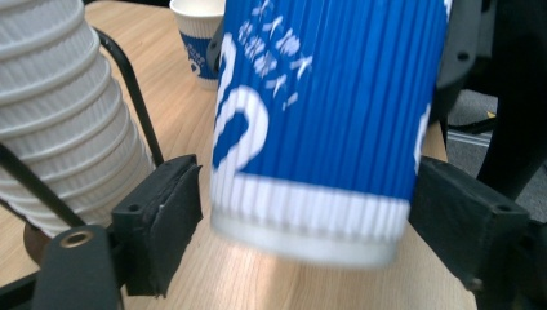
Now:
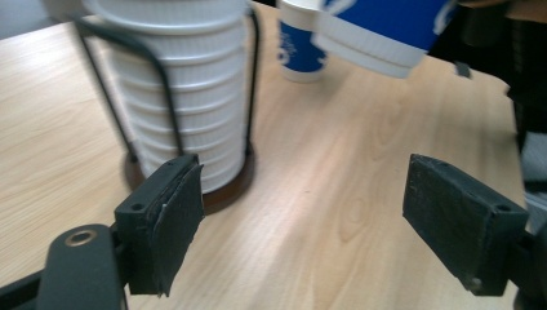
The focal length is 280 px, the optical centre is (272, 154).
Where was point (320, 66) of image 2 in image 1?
hidden
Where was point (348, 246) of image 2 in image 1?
[285, 258]
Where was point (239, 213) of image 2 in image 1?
hidden
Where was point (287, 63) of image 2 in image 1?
[199, 74]
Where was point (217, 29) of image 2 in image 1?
[49, 85]
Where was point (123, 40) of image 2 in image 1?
out of view
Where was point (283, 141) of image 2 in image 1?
[207, 160]
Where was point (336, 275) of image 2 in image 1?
[275, 295]
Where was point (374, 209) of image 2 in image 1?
hidden
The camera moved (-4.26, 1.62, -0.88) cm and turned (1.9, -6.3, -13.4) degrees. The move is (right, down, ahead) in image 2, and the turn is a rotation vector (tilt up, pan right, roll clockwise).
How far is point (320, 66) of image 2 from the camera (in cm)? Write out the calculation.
Match in image 1: hidden, so can't triangulate
Estimated depth ≈ 34.2 cm
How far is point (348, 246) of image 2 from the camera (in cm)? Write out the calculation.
Match in image 1: (285, 258)
Lens distortion: small
Without the rotation = (285, 258) rotated by (-1.9, 6.3, 13.4) degrees = (290, 273)
Shift in x = 290 − 348 = -58 px
Pixels from centre = 290 − 272 = 18 px
Depth = (focal length × move right − pixels from centre × move ahead) / shift = (280 × (-4.26) − 18 × (-0.88)) / (-58) = (-1192.8 − (-15.84)) / (-58) = -1176.96 / (-58) = 20.3 cm
